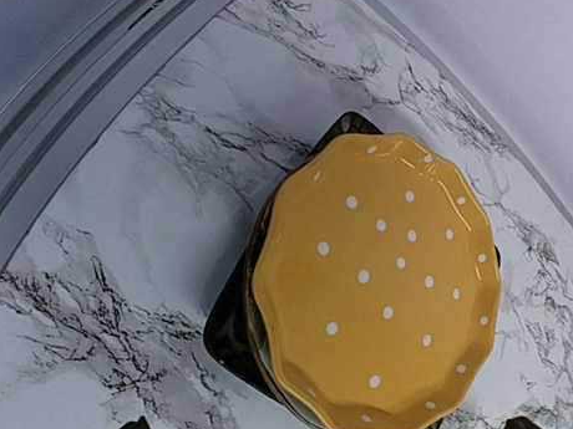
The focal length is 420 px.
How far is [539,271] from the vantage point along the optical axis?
1.291ft

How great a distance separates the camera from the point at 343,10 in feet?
1.120

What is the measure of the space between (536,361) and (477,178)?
0.205 meters

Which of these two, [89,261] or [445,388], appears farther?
[445,388]

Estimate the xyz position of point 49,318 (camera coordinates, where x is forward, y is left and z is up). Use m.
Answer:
(0.206, 0.134, -0.057)

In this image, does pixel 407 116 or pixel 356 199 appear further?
pixel 407 116

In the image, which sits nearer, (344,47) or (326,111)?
(326,111)

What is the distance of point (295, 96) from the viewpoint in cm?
30.2

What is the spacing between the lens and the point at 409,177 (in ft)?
0.912

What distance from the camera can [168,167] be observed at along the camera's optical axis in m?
0.253

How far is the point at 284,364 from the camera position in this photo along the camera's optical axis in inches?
8.30

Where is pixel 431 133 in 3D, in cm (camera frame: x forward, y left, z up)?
(35.6, -12.8, 7.3)

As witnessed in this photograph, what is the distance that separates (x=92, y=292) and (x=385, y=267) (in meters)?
0.178

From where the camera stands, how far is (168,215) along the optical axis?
248 mm

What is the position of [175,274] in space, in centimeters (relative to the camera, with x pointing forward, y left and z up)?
(24.2, 6.6, -3.5)

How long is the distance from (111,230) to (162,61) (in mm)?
119

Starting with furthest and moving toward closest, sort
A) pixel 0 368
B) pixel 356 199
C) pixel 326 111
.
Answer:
pixel 326 111 > pixel 356 199 > pixel 0 368

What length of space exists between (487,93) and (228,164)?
0.302m

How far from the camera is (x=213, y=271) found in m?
0.252

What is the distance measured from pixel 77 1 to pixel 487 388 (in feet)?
1.513

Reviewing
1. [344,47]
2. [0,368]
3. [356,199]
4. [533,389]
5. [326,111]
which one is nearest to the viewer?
[0,368]

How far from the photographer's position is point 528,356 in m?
0.363

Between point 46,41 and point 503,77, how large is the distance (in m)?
0.413
